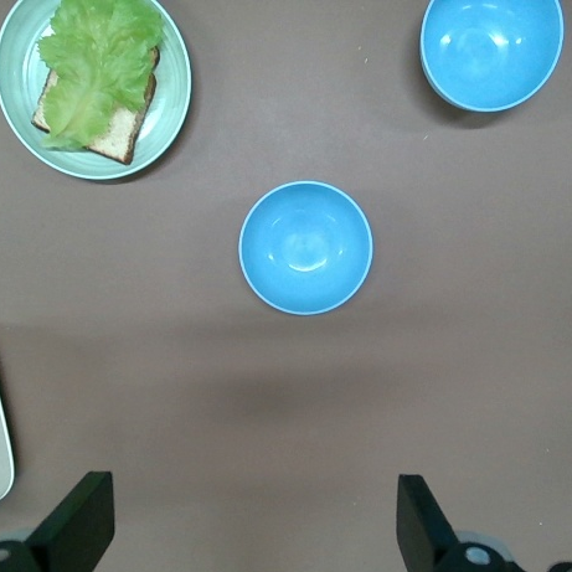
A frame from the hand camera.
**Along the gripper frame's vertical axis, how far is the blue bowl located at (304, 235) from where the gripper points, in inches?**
up 4.1

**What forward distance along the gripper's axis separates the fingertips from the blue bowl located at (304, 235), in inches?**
14.5

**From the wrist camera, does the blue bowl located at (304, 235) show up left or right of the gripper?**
right

